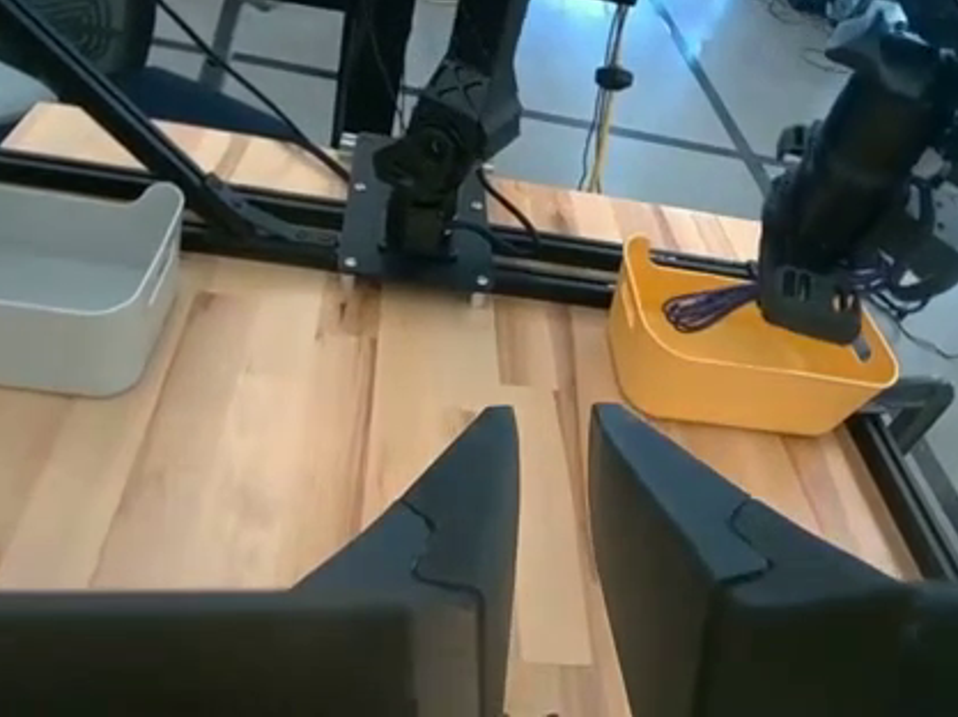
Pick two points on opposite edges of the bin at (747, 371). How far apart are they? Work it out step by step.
Actual size ≈ 19.8 cm
Opposite edges: (609, 310), (864, 403)
Size in the image = √((864 − 609)² + (403 − 310)²) = 271 px
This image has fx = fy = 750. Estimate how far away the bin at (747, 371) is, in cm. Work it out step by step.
Depth = focal length × actual size / size in the image = 750 × 19.8 / 271 = 54.8 cm
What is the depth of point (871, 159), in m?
0.40
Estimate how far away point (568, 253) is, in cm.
66.3
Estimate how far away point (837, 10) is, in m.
4.42
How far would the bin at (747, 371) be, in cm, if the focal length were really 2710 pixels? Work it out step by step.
Depth = focal length × actual size / size in the image = 2710 × 19.8 / 271 = 198.0 cm
